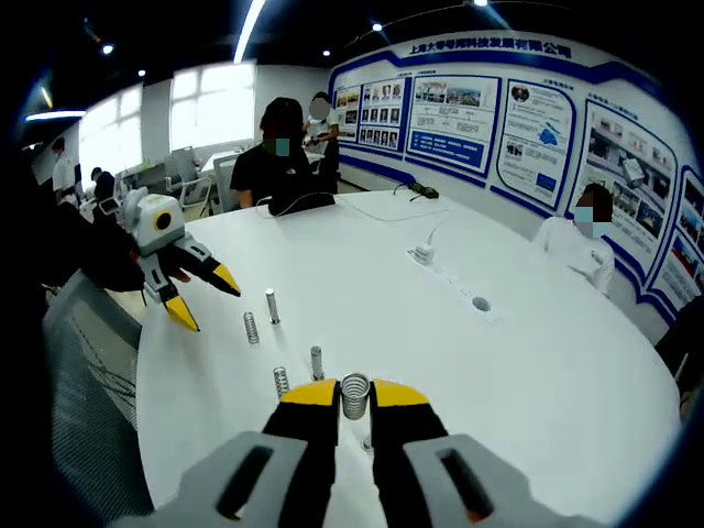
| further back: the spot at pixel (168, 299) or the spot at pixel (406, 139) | the spot at pixel (406, 139) |
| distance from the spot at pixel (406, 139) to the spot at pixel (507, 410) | 3.015 m |
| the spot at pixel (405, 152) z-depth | 2.637 m |
